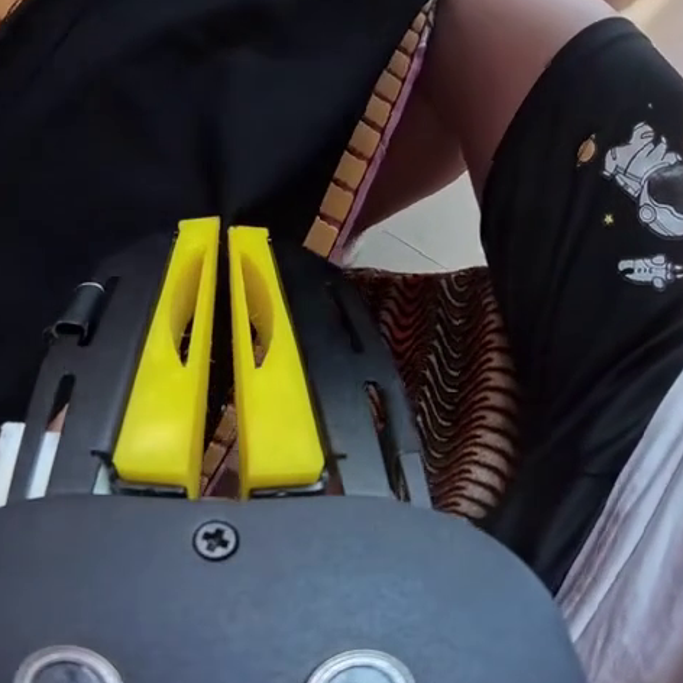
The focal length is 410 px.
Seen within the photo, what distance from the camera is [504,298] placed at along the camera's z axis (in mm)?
296

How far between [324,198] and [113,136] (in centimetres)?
13.7

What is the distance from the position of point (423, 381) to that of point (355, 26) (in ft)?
0.989

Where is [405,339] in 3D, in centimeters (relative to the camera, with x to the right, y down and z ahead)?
(6.5, -0.1, 42.5)

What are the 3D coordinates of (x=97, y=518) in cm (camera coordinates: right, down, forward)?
(-3.2, 2.7, 4.9)

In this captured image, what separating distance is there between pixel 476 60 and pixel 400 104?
0.290ft

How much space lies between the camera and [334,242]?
9.82 inches

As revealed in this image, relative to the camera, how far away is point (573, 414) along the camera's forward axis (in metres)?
0.248

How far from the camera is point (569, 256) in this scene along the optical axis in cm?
24.0

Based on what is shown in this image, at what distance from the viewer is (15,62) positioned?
16.2 cm

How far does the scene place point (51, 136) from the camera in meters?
0.179

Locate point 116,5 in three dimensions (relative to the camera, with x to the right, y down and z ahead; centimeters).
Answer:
(-13.8, -21.3, 17.3)

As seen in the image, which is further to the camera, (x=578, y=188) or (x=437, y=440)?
(x=437, y=440)

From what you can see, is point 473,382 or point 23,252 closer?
point 23,252

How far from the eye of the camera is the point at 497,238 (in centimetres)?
28.9

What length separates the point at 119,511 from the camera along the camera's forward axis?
51 mm

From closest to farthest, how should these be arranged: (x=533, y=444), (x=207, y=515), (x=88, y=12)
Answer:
1. (x=207, y=515)
2. (x=88, y=12)
3. (x=533, y=444)

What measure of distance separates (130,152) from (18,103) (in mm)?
91

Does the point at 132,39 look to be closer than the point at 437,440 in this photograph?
Yes

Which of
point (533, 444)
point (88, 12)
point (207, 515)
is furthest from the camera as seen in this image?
point (533, 444)

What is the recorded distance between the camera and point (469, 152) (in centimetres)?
32.0

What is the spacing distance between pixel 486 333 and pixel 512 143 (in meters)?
0.140
